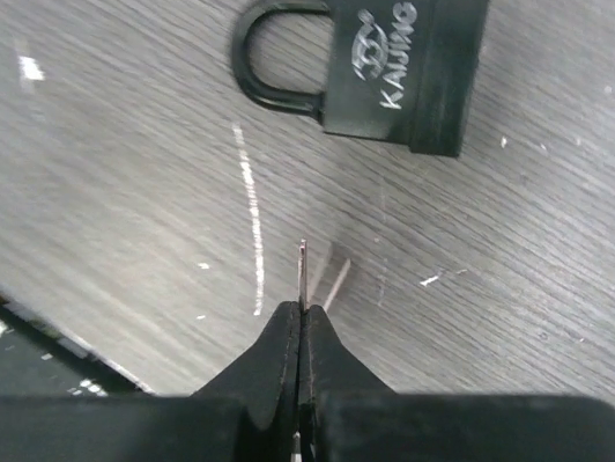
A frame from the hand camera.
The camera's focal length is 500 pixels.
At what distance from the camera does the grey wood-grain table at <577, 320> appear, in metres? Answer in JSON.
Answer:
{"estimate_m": 0.184}
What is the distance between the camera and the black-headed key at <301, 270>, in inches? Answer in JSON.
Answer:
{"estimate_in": 7.9}
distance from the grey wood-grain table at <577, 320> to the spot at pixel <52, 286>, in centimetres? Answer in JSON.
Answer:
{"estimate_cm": 22.5}
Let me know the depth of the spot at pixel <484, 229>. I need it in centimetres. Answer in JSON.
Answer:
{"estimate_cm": 18.6}
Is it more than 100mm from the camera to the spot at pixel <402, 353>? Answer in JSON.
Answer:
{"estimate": true}
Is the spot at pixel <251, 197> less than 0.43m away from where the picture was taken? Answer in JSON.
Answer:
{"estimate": true}
